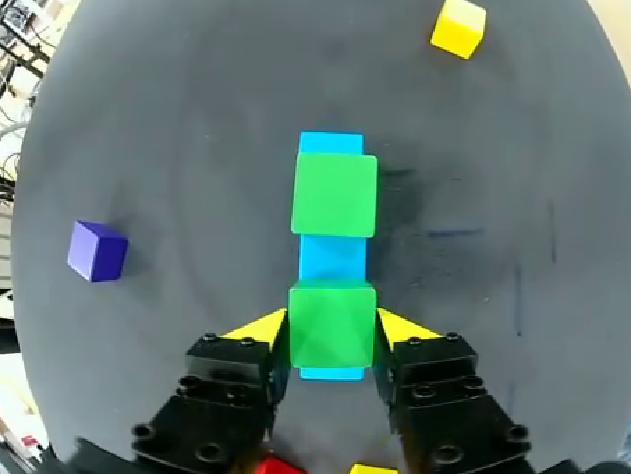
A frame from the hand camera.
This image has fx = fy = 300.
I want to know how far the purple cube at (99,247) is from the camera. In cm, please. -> Approx. 13.0 cm.
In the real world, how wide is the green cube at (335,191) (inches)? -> Approx. 1.1 in.
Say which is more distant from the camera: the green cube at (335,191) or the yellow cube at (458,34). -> The yellow cube.
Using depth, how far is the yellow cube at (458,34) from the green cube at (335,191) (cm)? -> Approx. 14.8 cm.
